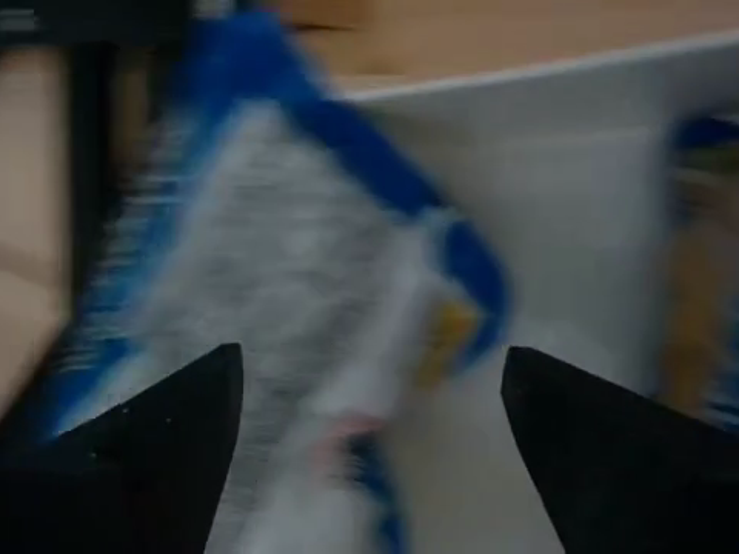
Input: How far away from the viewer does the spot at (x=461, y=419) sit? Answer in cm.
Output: I'd say 20.3 centimeters.
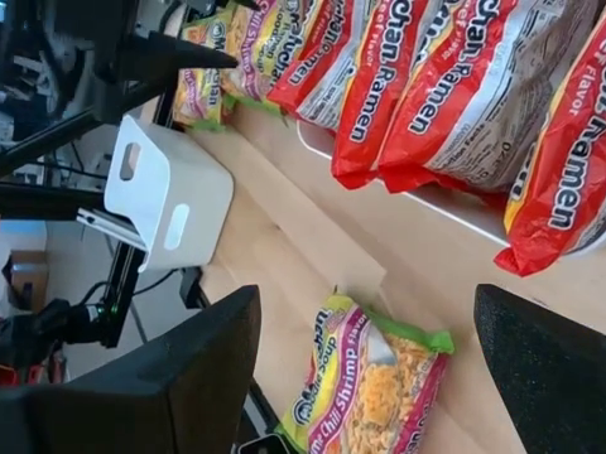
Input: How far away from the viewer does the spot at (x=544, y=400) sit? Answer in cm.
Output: I'd say 7.4 centimeters.
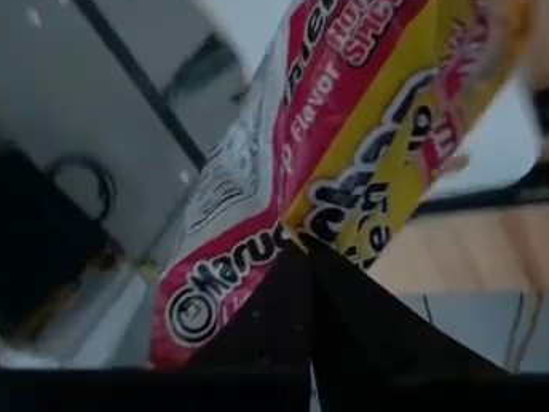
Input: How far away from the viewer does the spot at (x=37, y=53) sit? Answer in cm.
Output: I'd say 168.1 centimeters.
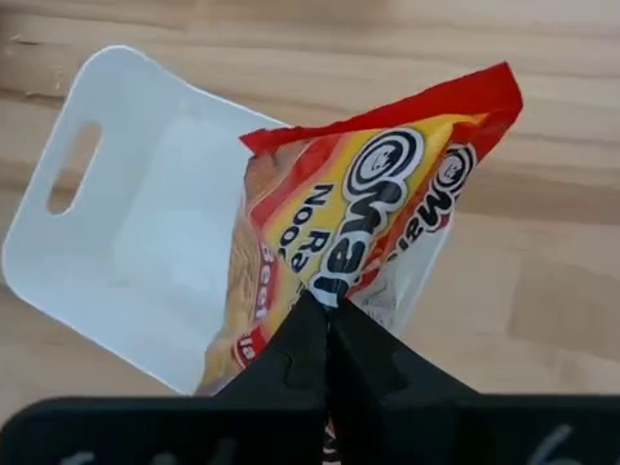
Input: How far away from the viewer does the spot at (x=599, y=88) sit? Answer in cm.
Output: I'd say 24.8 centimeters.
